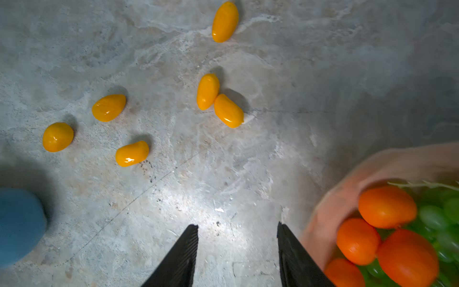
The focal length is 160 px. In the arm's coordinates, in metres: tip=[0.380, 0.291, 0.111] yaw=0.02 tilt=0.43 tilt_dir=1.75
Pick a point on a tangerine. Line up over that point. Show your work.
Tangerine: pixel (388, 208)
Spot straight below the gripper: (240, 182)
Error right in the image ≈ 0.135 m
Error up in the image ≈ -0.006 m
Image right, in the arm's axes = (cos(yaw), sin(yaw)) = (cos(0.02), sin(0.02)) = (1.000, 0.020)
Image up, in the arm's axes = (-sin(yaw), cos(yaw)) = (-0.020, 1.000)
Move = error right × image right + error up × image up = 0.135 × (1.000, 0.020) + (-0.006) × (-0.020, 1.000) = (0.135, -0.003) m
Goal = tip + move = (0.380, 0.291) + (0.135, -0.003) = (0.515, 0.288) m
Distance to move = √(0.135² + (-0.003)²) = 0.135 m
Lined up before the move (within 0.02 m)? 0.135 ≥ 0.02, so no
